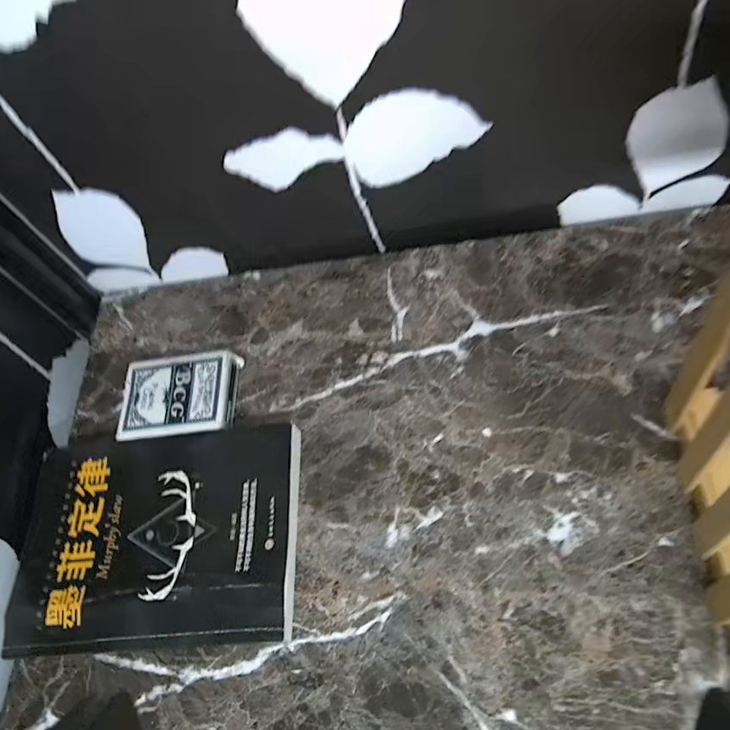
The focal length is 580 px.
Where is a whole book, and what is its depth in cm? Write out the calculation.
Position in the image: (160, 545)
Endpoints: (145, 439), (157, 646)
Size in pixels = sqrt((157 - 145)**2 + (646 - 439)**2) = 207 px
Physical size ~ 14.5 cm
Depth = focal length * physical size / size in pixels = 580 * 14.5 / 207 = 40.6 cm
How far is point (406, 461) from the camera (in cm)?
43.4
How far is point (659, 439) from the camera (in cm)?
40.8
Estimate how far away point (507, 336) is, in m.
0.465
